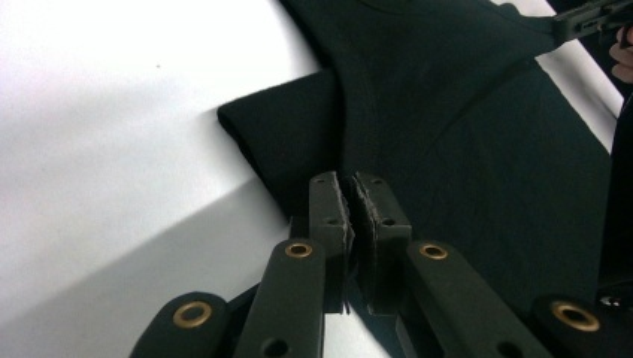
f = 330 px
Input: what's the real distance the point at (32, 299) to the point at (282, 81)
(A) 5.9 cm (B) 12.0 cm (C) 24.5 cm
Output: (B) 12.0 cm
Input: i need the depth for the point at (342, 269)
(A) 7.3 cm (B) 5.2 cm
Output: (A) 7.3 cm
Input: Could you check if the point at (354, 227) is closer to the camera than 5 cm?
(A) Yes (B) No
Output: (B) No
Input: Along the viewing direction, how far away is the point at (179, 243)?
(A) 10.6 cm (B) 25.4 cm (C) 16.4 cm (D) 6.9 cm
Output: (A) 10.6 cm
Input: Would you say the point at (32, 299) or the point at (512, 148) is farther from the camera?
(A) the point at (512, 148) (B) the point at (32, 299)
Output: (A) the point at (512, 148)
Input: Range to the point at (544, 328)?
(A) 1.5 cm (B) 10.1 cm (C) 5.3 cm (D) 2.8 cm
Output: (C) 5.3 cm
